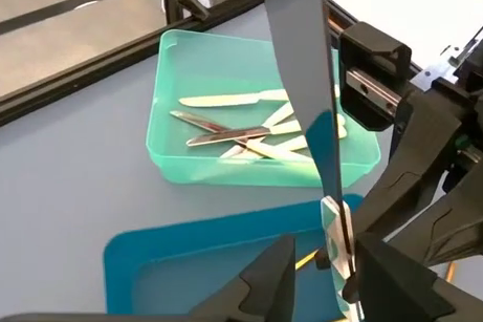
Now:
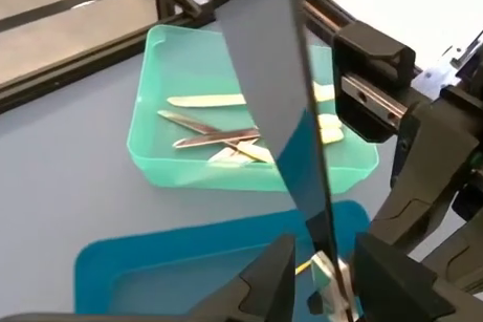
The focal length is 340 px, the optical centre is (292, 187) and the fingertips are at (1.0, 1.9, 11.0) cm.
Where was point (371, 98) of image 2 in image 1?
[372, 89]
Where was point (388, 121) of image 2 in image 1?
[386, 110]
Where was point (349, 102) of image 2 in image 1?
[352, 94]
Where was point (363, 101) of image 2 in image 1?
[364, 92]
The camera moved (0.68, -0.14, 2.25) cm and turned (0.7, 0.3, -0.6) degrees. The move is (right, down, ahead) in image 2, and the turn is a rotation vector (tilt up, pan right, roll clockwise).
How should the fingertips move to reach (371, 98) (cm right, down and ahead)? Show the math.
In image 1: (372, 89)
Lens distortion: small
With the camera's turn undone = (372, 89) rotated by (-0.7, -0.3, 0.6) degrees = (371, 94)
Parallax in y = 94 − 98 = -4 px, too small to triangulate
Depth by eye ≈ 15.9 cm
Right of the camera = (x − centre x) × depth ÷ focal length = (371 − 292) × 15.9 ÷ 340 = 3.7 cm
Down from the camera = (y − centre y) × depth ÷ focal length = (98 − 187) × 15.9 ÷ 340 = -4.2 cm
From the fingertips = (right, down, depth) − fingertips = (3.7, -4.2, 15.9) − (1.0, 1.9, 11.0) = (2.7, -6.1, 4.9) cm
Is that point where the fingertips would close? no
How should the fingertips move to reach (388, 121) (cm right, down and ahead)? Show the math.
In image 1: (386, 110)
Lens distortion: small
With the camera's turn undone = (386, 110) rotated by (-0.7, -0.3, 0.6) degrees = (385, 115)
Parallax in y = 115 − 121 = -6 px, too small to triangulate
Depth by eye ≈ 16.0 cm
Right of the camera = (x − centre x) × depth ÷ focal length = (388 − 292) × 16.0 ÷ 340 = 4.5 cm
Down from the camera = (y − centre y) × depth ÷ focal length = (121 − 187) × 16.0 ÷ 340 = -3.1 cm
From the fingertips = (right, down, depth) − fingertips = (4.5, -3.1, 16.0) − (1.0, 1.9, 11.0) = (3.5, -5.0, 5.0) cm
Is that point where the fingertips would close? no
